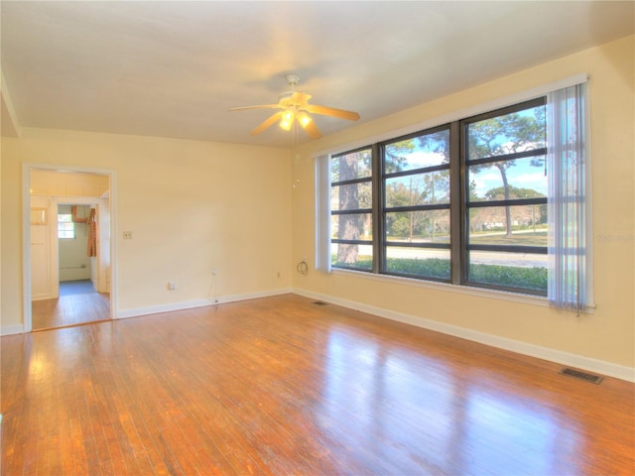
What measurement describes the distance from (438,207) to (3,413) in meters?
4.58

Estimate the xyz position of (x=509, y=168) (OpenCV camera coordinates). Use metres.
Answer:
(2.04, -0.74, 3.63)

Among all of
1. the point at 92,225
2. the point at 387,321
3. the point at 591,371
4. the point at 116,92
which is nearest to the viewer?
the point at 591,371

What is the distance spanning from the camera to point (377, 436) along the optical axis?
2176 mm

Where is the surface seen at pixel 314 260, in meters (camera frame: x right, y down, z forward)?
(-0.06, 0.42, 6.35)

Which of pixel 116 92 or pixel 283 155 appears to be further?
pixel 283 155

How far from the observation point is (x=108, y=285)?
24.6 ft

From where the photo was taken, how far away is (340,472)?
1864 millimetres

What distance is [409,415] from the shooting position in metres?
2.42

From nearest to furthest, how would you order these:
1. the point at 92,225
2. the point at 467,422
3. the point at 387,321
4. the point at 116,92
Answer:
the point at 467,422
the point at 116,92
the point at 387,321
the point at 92,225

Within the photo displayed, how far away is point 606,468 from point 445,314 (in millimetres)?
2351

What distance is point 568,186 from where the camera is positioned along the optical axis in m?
3.11

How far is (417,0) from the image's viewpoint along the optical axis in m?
2.27

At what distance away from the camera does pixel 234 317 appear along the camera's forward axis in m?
5.10

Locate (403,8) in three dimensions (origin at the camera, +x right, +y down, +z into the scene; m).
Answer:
(0.59, -1.58, 2.35)

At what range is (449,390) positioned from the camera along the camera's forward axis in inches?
109

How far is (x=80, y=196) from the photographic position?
717 cm

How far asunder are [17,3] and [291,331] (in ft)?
12.6

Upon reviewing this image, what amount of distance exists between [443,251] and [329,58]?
2.65 meters

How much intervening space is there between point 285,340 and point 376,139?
10.1 feet

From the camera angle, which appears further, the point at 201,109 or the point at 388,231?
the point at 388,231

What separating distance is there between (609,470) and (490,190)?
2671 millimetres

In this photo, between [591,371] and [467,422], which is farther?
[591,371]
